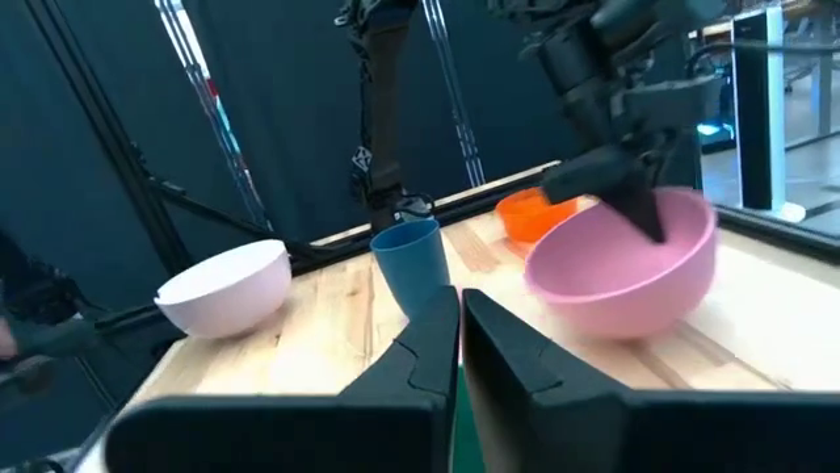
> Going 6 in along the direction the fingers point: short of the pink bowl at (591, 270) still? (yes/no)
Yes
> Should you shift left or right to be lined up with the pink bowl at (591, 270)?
Right
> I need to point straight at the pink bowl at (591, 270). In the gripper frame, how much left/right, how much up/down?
6.1 in to the right, 4.6 in down
